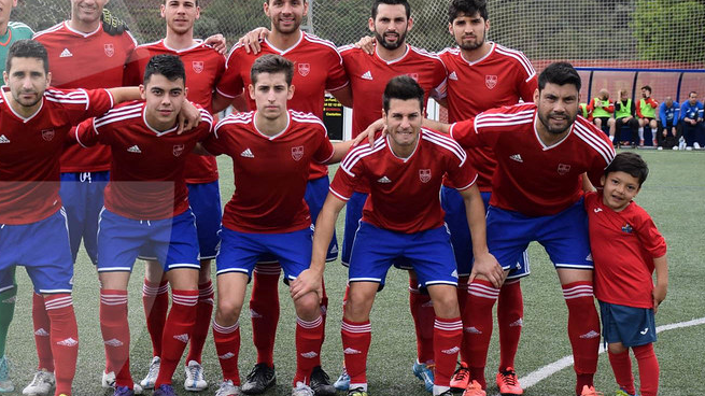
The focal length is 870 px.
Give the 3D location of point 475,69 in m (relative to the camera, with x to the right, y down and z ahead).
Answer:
(0.64, -0.67, 4.56)

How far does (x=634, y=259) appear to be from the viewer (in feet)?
13.0

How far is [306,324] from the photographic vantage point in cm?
403

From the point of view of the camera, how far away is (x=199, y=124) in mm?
3947

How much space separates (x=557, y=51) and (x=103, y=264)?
673 inches

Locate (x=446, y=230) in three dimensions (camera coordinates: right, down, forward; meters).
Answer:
(0.45, 0.16, 4.20)

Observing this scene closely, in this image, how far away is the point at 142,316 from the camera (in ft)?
17.6

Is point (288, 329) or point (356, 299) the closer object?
point (356, 299)

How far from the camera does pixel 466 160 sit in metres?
4.04

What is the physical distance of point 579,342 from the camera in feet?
13.3

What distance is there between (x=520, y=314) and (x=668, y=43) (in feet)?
61.4

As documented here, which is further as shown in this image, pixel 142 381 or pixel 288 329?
pixel 288 329

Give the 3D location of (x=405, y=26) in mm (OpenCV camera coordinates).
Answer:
(270, -884, 4480)

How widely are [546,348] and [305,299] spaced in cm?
166

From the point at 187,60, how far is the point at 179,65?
60cm

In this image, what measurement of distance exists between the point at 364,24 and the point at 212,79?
1508 cm

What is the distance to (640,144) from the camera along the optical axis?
2040cm

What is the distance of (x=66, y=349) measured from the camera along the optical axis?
12.1 feet

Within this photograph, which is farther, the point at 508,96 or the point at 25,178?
the point at 508,96

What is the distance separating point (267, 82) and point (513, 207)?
4.32 feet

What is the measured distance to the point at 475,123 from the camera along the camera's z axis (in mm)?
4120
